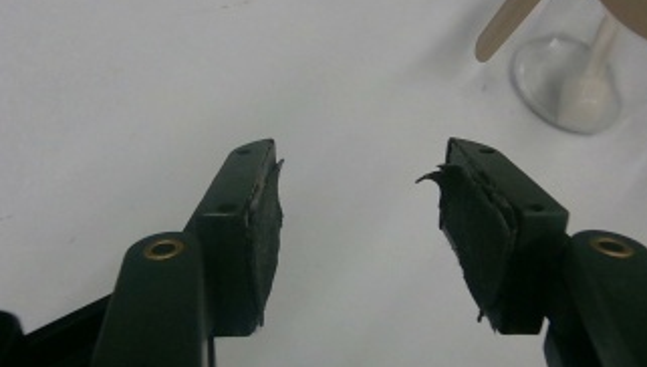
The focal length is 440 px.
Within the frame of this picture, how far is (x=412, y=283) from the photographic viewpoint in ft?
0.696

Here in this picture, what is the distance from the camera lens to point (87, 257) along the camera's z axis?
198 millimetres

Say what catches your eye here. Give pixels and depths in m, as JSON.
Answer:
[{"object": "jar", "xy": [609, 39], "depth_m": 0.208}]

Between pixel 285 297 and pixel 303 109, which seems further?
pixel 303 109

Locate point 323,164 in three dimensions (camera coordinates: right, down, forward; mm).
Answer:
(0, -10, 231)

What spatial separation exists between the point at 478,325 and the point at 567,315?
150mm

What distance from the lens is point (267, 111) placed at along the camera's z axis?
0.786 ft

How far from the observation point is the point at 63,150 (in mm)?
217

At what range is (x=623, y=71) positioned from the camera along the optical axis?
0.216m

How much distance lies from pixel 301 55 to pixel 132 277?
0.210m

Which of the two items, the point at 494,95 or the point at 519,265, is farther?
the point at 494,95

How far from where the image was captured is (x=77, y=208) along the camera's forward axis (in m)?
0.207

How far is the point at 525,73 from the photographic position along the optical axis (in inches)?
10.55

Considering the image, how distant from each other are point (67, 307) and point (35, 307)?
0.51 inches

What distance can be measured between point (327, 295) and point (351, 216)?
4.1 cm

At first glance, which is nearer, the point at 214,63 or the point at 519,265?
the point at 519,265

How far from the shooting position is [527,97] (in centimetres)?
26.4

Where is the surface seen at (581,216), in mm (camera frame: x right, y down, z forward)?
(143, 18, 239)
